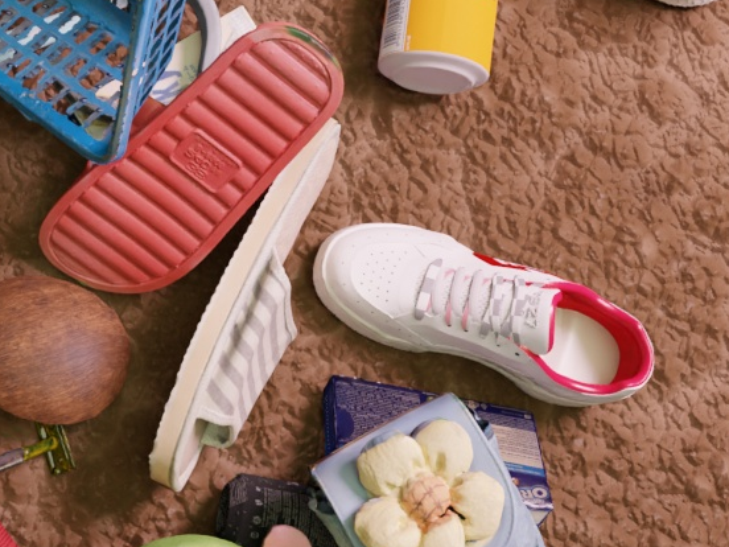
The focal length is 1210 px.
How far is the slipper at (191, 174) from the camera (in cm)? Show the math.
Edges: (78, 281), (319, 40)
True span across the view ≈ 22.2 cm
Apparent span = √((319 − 78)² + (281 − 40)²) = 341 px
Depth = focal length × true span / apparent span = 1210 × 22.2 / 341 = 78.8 cm
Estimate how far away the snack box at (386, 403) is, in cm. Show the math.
Edges: (321, 400), (547, 474)
True span across the view ≈ 16.0 cm
Apparent span = √((547 − 321)² + (474 − 400)²) = 238 px
Depth = focal length × true span / apparent span = 1210 × 16.0 / 238 = 81.3 cm
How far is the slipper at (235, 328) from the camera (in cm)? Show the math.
Edges: (340, 124), (162, 483)
True span across the view ≈ 26.6 cm
Apparent span = √((340 − 162)² + (483 − 124)²) = 401 px
Depth = focal length × true span / apparent span = 1210 × 26.6 / 401 = 80.3 cm
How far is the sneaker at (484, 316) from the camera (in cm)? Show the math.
Edges: (316, 252), (653, 372)
True span across the view ≈ 24.4 cm
Apparent span = √((653 − 316)² + (372 − 252)²) = 358 px
Depth = focal length × true span / apparent span = 1210 × 24.4 / 358 = 82.5 cm
